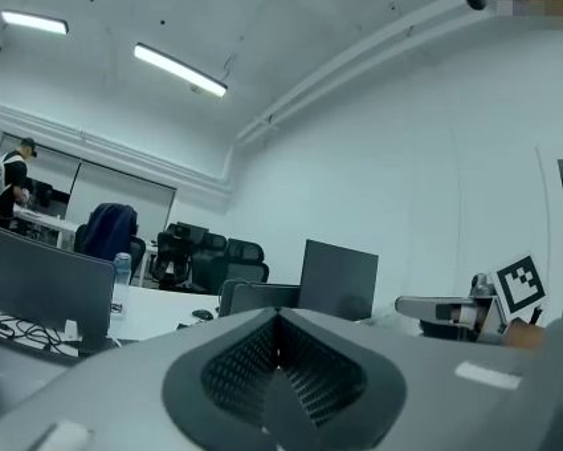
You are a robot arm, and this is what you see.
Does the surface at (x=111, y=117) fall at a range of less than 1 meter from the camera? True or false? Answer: False.
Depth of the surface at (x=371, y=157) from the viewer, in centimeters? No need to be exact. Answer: Maybe 154 centimeters.
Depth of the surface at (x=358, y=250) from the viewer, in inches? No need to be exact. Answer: About 58 inches.
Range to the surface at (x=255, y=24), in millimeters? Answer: Looks like 1615 millimeters.
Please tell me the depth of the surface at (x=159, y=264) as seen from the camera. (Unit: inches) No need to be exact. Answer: Approximately 96 inches.
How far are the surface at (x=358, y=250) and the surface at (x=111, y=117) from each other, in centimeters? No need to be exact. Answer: 378 centimeters
